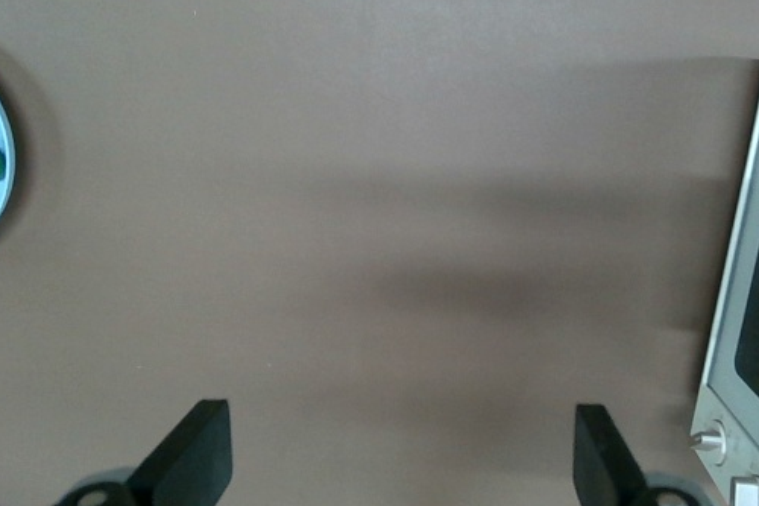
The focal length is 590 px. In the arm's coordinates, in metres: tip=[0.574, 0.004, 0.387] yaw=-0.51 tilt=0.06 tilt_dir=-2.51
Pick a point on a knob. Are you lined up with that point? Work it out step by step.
Knob: pixel (705, 439)
Spot straight below the gripper: (451, 185)
Gap right in the image ≈ 0.213 m
Gap up in the image ≈ -0.209 m
Image right, in the arm's axes = (cos(yaw), sin(yaw)) = (cos(-0.51), sin(-0.51)) = (0.873, -0.488)
Image up, in the arm's axes = (-sin(yaw), cos(yaw)) = (0.488, 0.873)
Move = gap right × image right + gap up × image up = 0.213 × (0.873, -0.488) + (-0.209) × (0.488, 0.873) = (0.084, -0.286) m
New position = tip + move = (0.574, 0.004) + (0.084, -0.286) = (0.658, -0.282) m
Distance to move = √(0.084² + (-0.286)²) = 0.298 m
Lined up (within 0.02 m)? 0.298 ≥ 0.02, so no
